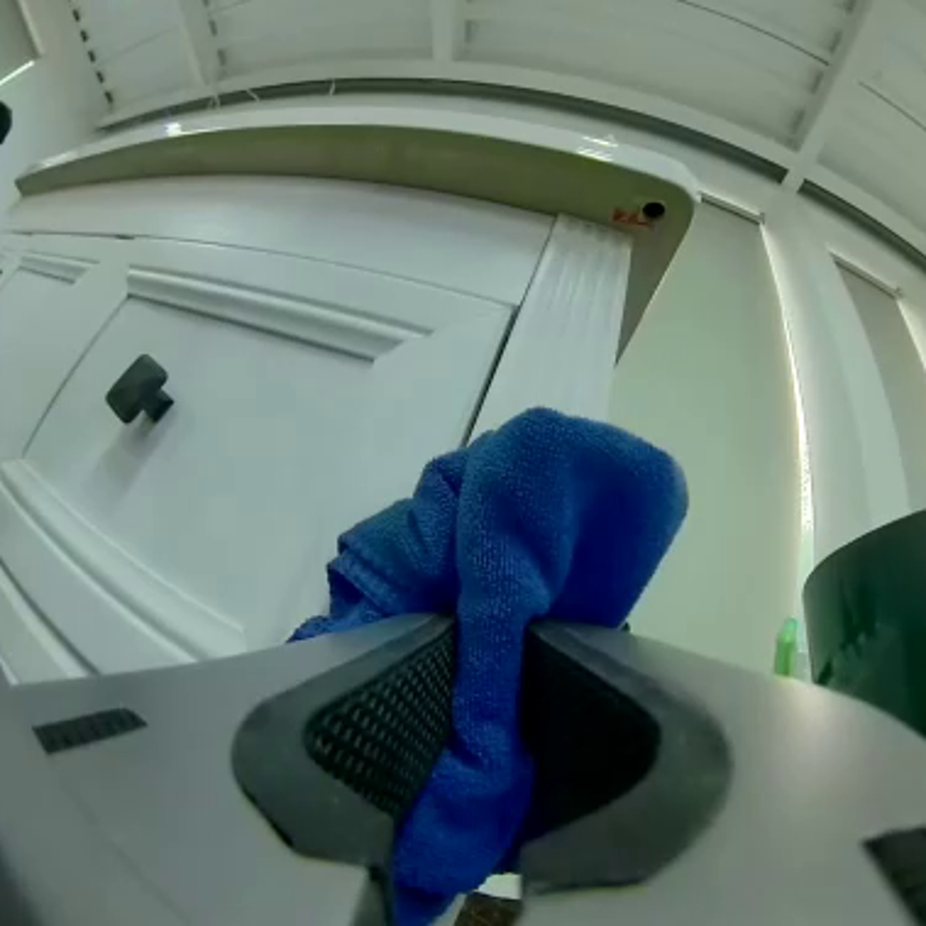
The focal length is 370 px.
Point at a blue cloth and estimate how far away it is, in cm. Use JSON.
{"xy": [506, 575], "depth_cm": 9.8}
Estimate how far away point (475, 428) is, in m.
0.145
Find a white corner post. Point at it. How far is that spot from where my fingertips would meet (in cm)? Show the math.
Where the fingertips would meet: pixel (467, 606), depth ≈ 10.7 cm
White corner post: pixel (555, 353), depth ≈ 16.4 cm
Ahead = object depth - fingertip depth = 16.4 - 10.7 = 5.7 cm
Right of the fingertips ≈ 3.7 cm
Down from the fingertips ≈ -8.9 cm
Distance = √(ahead² + right² + down²) = √(5.7² + 3.7² + (-8.9)²) = 11.2 cm
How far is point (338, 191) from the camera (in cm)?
22.5
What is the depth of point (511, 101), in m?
1.579
